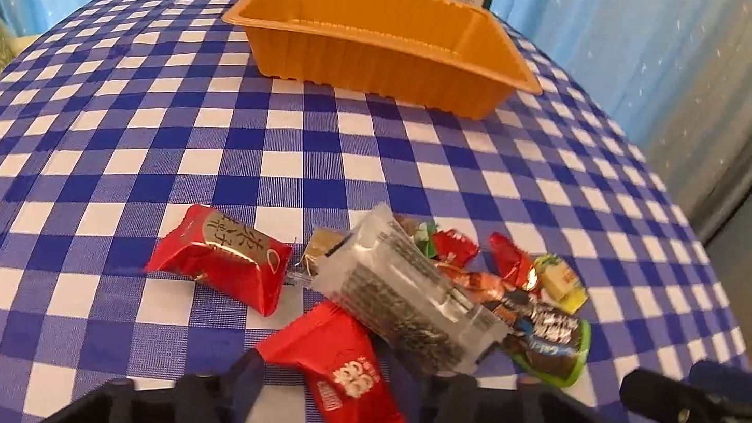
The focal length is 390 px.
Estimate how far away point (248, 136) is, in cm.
26.8
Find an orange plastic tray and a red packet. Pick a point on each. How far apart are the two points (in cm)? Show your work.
Orange plastic tray: pixel (341, 52), depth ≈ 27.7 cm
Red packet: pixel (212, 249), depth ≈ 16.8 cm
Gap in the image plane ≈ 17.4 cm
Depth gap = 27.7 - 16.8 = 10.9 cm
Straight-line distance = sqrt(gap in the image plane^2 + depth gap^2) = sqrt(17.4^2 + 10.9^2) = 20.5 cm
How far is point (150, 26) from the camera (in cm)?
37.8
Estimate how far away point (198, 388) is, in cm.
8.9
